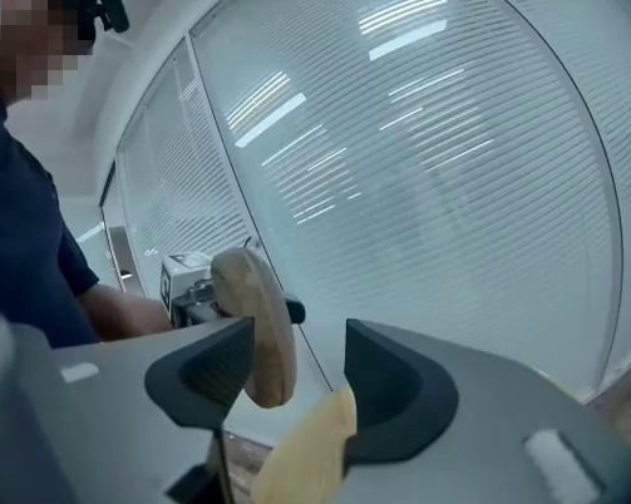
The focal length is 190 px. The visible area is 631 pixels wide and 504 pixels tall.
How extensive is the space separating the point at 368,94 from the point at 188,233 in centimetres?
82.0

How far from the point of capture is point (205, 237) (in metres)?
0.665

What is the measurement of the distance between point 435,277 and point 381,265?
5.46 inches

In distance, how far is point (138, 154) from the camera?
0.796 meters

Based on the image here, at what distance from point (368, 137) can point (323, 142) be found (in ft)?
0.385

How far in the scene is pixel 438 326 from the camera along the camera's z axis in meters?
0.456

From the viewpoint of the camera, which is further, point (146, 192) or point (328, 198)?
point (146, 192)

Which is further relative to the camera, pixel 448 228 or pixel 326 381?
pixel 326 381

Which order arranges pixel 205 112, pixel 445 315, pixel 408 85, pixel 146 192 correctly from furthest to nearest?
pixel 146 192
pixel 205 112
pixel 445 315
pixel 408 85

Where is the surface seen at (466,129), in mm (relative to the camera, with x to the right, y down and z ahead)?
(358, -268, 323)

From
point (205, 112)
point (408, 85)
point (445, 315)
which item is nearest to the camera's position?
point (408, 85)

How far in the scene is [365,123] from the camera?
15.68 inches

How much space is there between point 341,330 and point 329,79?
0.714 meters

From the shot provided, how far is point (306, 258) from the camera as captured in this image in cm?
53.9

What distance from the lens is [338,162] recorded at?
446 mm

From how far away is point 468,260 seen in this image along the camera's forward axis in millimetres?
396

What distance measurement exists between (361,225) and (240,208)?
382mm

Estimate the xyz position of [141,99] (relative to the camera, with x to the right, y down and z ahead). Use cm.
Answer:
(-106.5, -90.8, 65.0)

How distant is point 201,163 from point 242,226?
0.323 m

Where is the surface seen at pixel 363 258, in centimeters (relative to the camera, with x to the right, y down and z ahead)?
(12.3, 1.9, 48.6)

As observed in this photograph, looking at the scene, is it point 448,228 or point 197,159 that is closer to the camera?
point 448,228

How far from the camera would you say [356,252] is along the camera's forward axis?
48.8 centimetres

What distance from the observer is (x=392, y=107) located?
14.41 inches
